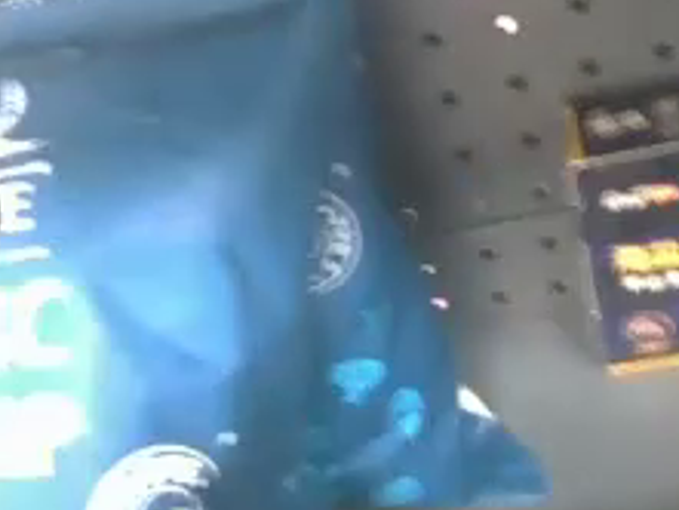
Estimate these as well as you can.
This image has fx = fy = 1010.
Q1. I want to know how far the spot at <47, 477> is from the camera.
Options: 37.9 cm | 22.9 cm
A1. 22.9 cm

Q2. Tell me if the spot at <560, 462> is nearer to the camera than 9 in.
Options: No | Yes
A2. No

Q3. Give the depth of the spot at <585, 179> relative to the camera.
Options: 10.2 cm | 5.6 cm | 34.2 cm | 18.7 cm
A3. 34.2 cm

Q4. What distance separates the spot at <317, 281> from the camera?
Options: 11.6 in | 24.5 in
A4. 11.6 in

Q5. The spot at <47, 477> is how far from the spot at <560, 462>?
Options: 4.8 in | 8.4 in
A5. 8.4 in

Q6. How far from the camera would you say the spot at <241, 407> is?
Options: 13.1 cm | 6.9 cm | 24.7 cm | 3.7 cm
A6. 24.7 cm

